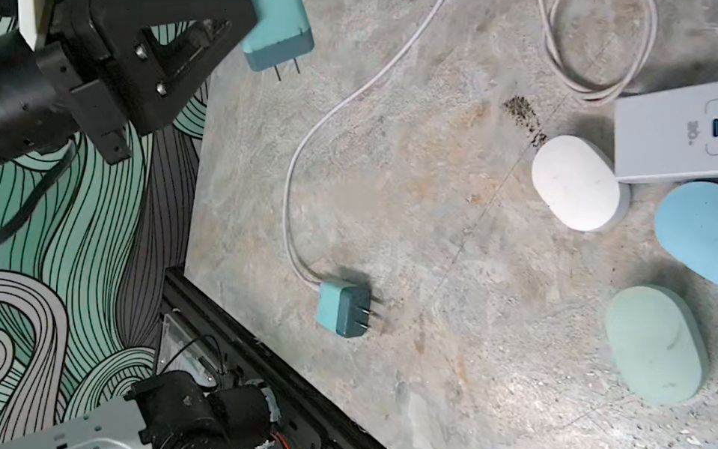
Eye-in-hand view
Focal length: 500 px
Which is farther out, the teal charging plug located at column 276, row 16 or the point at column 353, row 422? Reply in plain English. Ranking the teal charging plug located at column 276, row 16 and the point at column 353, row 422 by depth, the farther comes out as the point at column 353, row 422.
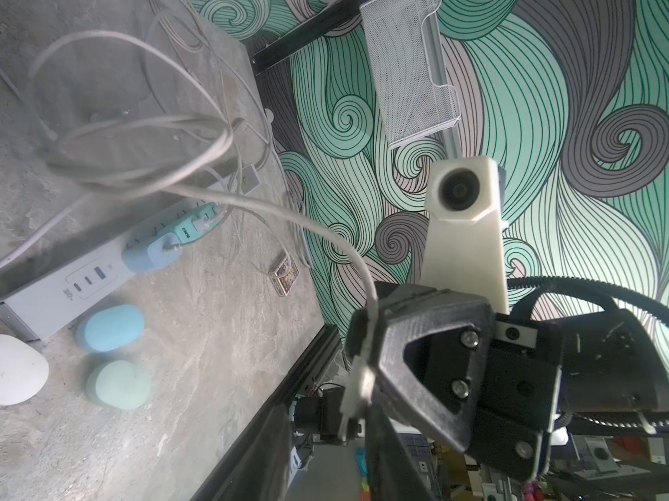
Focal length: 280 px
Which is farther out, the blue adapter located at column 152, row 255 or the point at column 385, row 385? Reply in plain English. Ranking the blue adapter located at column 152, row 255 and the point at column 385, row 385 by depth, the farther comes out as the blue adapter located at column 152, row 255.
